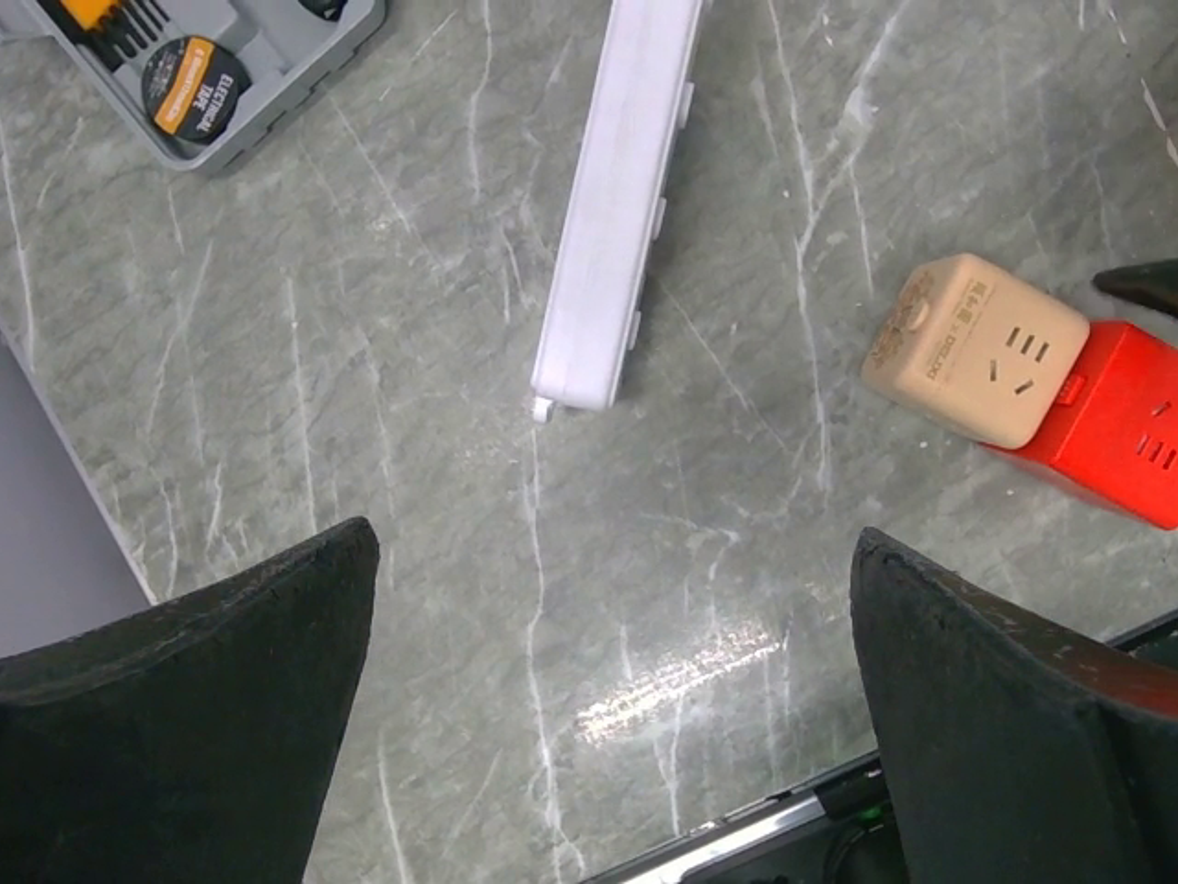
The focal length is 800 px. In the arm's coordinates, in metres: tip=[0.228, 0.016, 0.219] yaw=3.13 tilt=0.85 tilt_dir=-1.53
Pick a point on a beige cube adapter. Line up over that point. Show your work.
Beige cube adapter: pixel (981, 339)
Spot straight below the gripper: (661, 466)
Gap right in the picture ≈ 0.119 m
Gap up in the picture ≈ 0.052 m
Picture right, in the arm's axes = (cos(yaw), sin(yaw)) = (cos(3.13), sin(3.13)) = (-1.000, 0.012)
Picture up, in the arm's axes = (-sin(yaw), cos(yaw)) = (-0.012, -1.000)
Move = gap right × picture right + gap up × picture up = 0.119 × (-1.000, 0.012) + 0.052 × (-0.012, -1.000) = (-0.120, -0.051) m
New position = tip + move = (0.228, 0.016) + (-0.120, -0.051) = (0.108, -0.035) m
Length of the move = √((-0.120)² + (-0.051)²) = 0.130 m
Already lined up (within 0.02 m)? 0.130 ≥ 0.02, so no
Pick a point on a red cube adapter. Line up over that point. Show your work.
Red cube adapter: pixel (1138, 428)
Spot straight below the gripper: (661, 466)
Gap right in the picture ≈ 0.176 m
Gap up in the picture ≈ 0.021 m
Picture right, in the arm's axes = (cos(yaw), sin(yaw)) = (cos(3.13), sin(3.13)) = (-1.000, 0.012)
Picture up, in the arm's axes = (-sin(yaw), cos(yaw)) = (-0.012, -1.000)
Move = gap right × picture right + gap up × picture up = 0.176 × (-1.000, 0.012) + 0.021 × (-0.012, -1.000) = (-0.176, -0.019) m
New position = tip + move = (0.228, 0.016) + (-0.176, -0.019) = (0.052, -0.003) m
Length of the move = √((-0.176)² + (-0.019)²) = 0.177 m
Already lined up (within 0.02 m)? 0.177 ≥ 0.02, so no
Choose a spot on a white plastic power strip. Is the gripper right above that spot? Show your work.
White plastic power strip: pixel (639, 109)
Spot straight below the gripper: (661, 466)
Gap right in the picture ≈ -0.005 m
Gap up in the picture ≈ 0.128 m
Picture right, in the arm's axes = (cos(yaw), sin(yaw)) = (cos(3.13), sin(3.13)) = (-1.000, 0.012)
Picture up, in the arm's axes = (-sin(yaw), cos(yaw)) = (-0.012, -1.000)
Move = gap right × picture right + gap up × picture up = -0.005 × (-1.000, 0.012) + 0.128 × (-0.012, -1.000) = (0.003, -0.128) m
New position = tip + move = (0.228, 0.016) + (0.003, -0.128) = (0.231, -0.112) m
Length of the move = √(0.003² + (-0.128)²) = 0.128 m
Lined up (within 0.02 m)? 0.128 ≥ 0.02, so no
